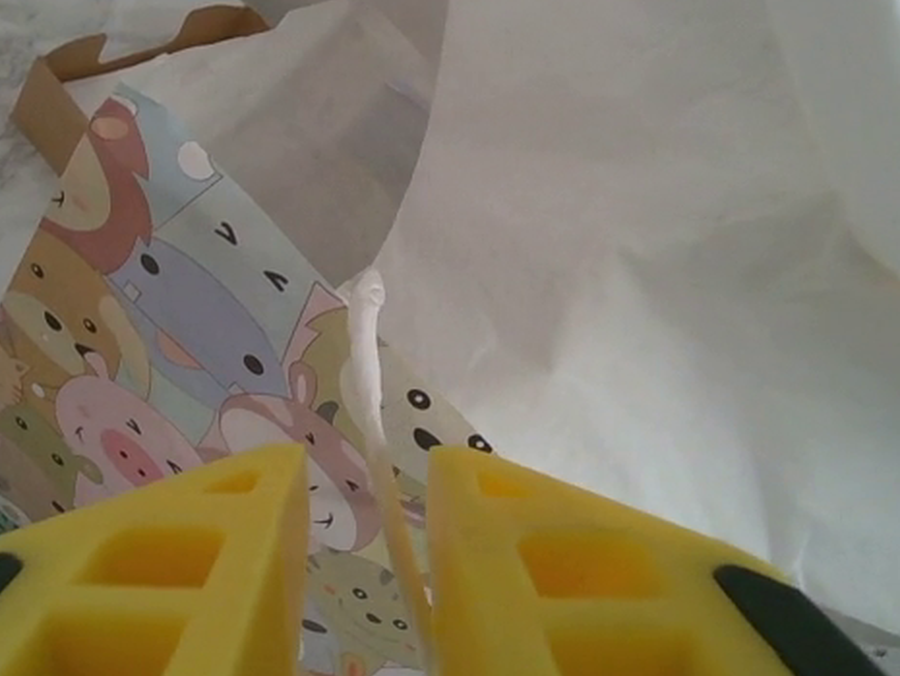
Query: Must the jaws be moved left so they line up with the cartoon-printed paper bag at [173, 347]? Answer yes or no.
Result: yes
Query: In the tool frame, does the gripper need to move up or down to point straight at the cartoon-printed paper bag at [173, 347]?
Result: down
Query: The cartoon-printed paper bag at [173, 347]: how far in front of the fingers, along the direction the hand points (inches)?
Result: about 3.6 inches
